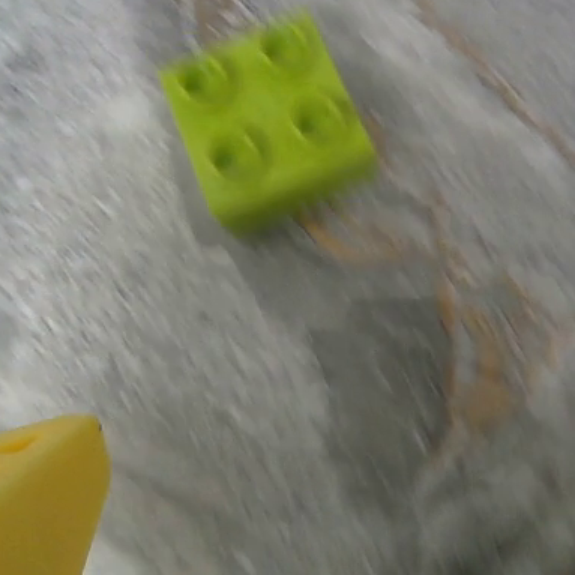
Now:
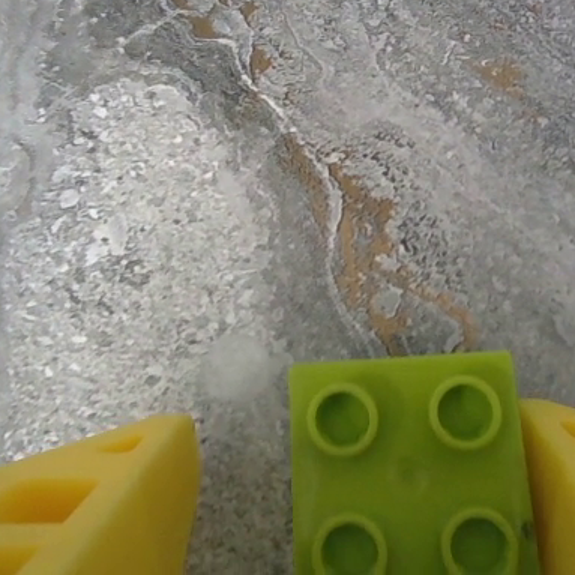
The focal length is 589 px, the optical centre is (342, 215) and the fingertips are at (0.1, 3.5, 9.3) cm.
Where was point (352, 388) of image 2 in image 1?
[205, 66]
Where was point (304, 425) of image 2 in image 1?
[180, 96]
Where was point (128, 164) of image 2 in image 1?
out of view
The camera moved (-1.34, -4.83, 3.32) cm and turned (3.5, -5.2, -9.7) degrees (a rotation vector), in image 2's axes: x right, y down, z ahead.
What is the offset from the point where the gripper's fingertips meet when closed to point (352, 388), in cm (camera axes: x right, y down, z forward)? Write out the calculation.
Same point in image 1: (205, 66)
Lens distortion: small
With the camera's turn undone = (205, 66) rotated by (-3.5, 5.2, 9.7) degrees = (285, 90)
Parallax in y = 90 - 388 = -298 px
Pixels from centre = 90 - 215 = -125 px
Depth = (focal length * move down - pixels from centre * move ahead) / parallax = (589 * (-4.83) - (-125) * 3.32) / (-298) = (-2844.87 - (-415)) / (-298) = -2429.87 / (-298) = 8.2 cm
Right of the camera = (x - centre x) * depth / focal length = (352 - 342) * 8.2 / 589 = 0.1 cm
Down from the camera = (y - centre y) * depth / focal length = (388 - 215) * 8.2 / 589 = 2.4 cm
From the fingertips = (right, down, depth) - fingertips = (0.1, 2.4, 8.2) - (0.1, 3.5, 9.3) = (0.0, -1.1, -1.1) cm
Would the fingertips close on that exact spot? maybe
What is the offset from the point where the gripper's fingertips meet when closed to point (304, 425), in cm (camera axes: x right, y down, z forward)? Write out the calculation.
Same point in image 1: (180, 96)
Lens distortion: small
With the camera's turn undone = (180, 96) rotated by (-3.5, 5.2, 9.7) degrees = (256, 114)
Parallax in y = 114 - 425 = -311 px
Pixels from centre = 114 - 215 = -101 px
Depth = (focal length * move down - pixels from centre * move ahead) / parallax = (589 * (-4.83) - (-101) * 3.32) / (-311) = (-2844.87 - (-335.32)) / (-311) = -2509.55 / (-311) = 8.1 cm
Right of the camera = (x - centre x) * depth / focal length = (304 - 342) * 8.1 / 589 = -0.5 cm
Down from the camera = (y - centre y) * depth / focal length = (425 - 215) * 8.1 / 589 = 2.9 cm
From the fingertips = (right, down, depth) - fingertips = (-0.5, 2.9, 8.1) - (0.1, 3.5, 9.3) = (-0.6, -0.6, -1.2) cm
Would the fingertips close on that exact spot? maybe
